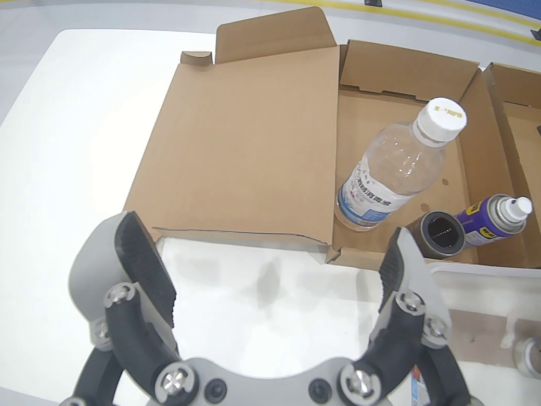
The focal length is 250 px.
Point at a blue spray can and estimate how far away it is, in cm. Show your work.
Position in the image: (500, 216)
Edge pixels: (489, 197), (503, 238)
Apparent size = √((503 − 489)² + (238 − 197)²) = 43 px
Real size ≈ 4.3 cm
Distance = focal length × real size ÷ apparent size = 250 × 4.3 ÷ 43 = 25.0 cm
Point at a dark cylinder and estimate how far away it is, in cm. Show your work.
Position in the image: (437, 233)
Edge pixels: (426, 213), (451, 256)
Apparent size = √((451 − 426)² + (256 − 213)²) = 50 px
Real size ≈ 4.9 cm
Distance = focal length × real size ÷ apparent size = 250 × 4.9 ÷ 50 = 24.5 cm
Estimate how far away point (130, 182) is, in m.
0.35
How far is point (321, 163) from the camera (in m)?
0.29
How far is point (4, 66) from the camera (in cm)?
152.6
